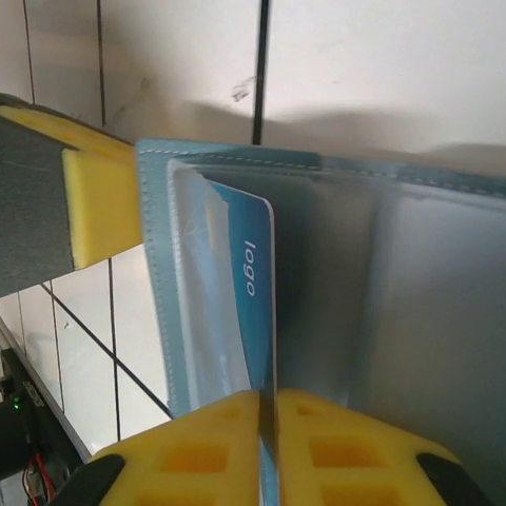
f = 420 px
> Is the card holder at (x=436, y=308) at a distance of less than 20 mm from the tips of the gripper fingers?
no
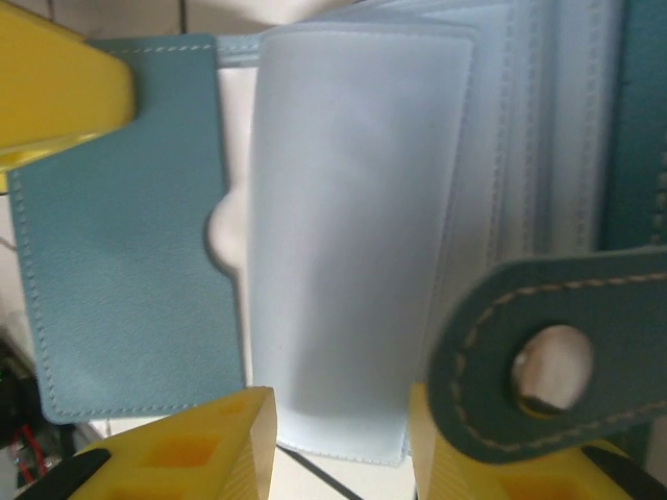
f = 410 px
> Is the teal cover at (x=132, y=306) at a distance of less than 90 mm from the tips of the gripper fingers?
yes
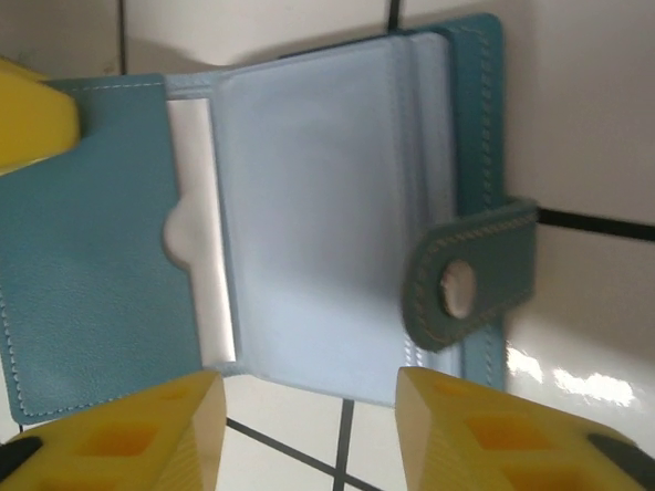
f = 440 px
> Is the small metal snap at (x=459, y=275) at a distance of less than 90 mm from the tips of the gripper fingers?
yes
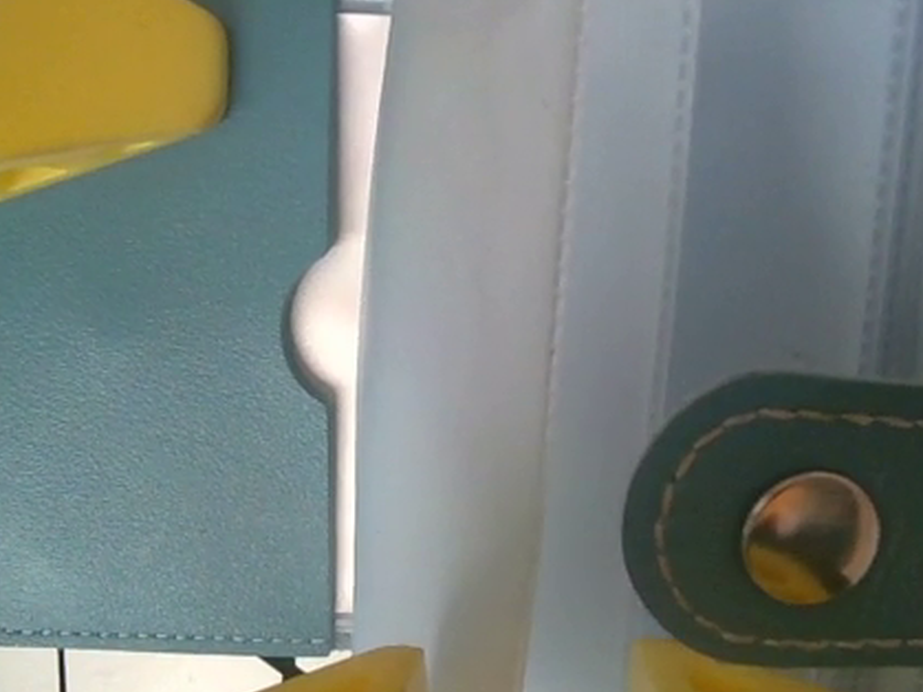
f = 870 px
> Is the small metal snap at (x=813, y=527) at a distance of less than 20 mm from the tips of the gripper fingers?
no
